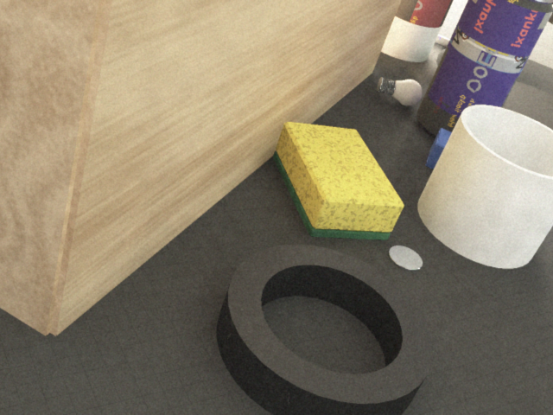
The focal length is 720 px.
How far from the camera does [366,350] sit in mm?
390

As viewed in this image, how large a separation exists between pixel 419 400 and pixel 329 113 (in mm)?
297

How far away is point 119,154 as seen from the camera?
12.05 inches

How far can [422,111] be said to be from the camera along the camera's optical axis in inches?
24.79

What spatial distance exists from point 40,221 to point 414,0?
52.7cm

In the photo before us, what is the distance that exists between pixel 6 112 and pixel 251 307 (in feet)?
0.474

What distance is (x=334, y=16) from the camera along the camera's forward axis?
0.494 meters

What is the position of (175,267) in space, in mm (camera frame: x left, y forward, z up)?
(55, 399, -33)

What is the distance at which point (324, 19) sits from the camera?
476 millimetres

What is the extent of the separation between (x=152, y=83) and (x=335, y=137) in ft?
0.742

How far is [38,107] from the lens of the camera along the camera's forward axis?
10.94 inches

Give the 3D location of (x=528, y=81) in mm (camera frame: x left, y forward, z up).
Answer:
(-284, 806, 142)

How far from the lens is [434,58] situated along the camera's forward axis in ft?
2.602

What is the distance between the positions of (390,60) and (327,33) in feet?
0.874

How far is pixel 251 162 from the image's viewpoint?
0.483m

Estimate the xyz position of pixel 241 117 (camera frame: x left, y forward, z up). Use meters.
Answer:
(0.020, 0.422, 0.053)

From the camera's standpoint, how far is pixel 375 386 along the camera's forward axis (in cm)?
33.7
